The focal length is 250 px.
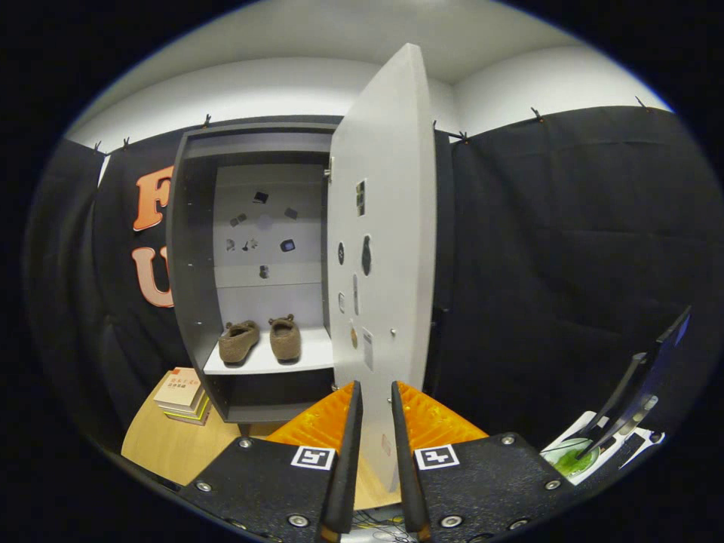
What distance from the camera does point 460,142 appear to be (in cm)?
103.7

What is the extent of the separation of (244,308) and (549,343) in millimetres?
1080

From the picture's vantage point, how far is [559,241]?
26.22 inches

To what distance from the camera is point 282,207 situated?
72.1 cm

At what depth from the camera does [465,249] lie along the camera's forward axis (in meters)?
1.070

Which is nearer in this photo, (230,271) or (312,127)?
(312,127)

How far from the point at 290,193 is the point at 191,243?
363 mm

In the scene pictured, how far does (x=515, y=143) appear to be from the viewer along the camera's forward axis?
76.4 centimetres

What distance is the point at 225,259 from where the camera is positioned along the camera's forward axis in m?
0.679

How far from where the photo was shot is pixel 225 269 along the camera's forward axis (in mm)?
680

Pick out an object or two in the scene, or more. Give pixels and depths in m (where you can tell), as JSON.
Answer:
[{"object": "open cabinet door", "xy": [384, 249]}, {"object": "shoe cabinet", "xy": [191, 302], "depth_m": 0.467}, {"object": "brown shoes", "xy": [286, 342], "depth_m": 0.520}]

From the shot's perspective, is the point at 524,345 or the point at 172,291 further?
the point at 524,345

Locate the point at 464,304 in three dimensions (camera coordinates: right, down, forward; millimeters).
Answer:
(479, 173, 1073)

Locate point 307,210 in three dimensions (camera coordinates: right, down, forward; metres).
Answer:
(-0.174, -0.223, 0.747)

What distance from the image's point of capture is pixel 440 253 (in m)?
1.080

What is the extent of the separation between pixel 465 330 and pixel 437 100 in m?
1.437

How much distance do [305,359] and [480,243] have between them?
2.912 feet
